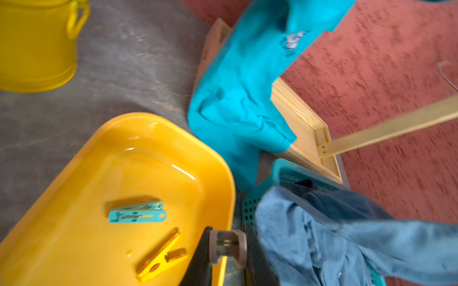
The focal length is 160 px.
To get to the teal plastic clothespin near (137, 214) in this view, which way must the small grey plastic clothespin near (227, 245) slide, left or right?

Left

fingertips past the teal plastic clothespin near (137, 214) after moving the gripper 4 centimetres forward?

No

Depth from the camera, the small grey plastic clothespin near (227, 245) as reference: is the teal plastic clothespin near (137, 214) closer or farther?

Farther

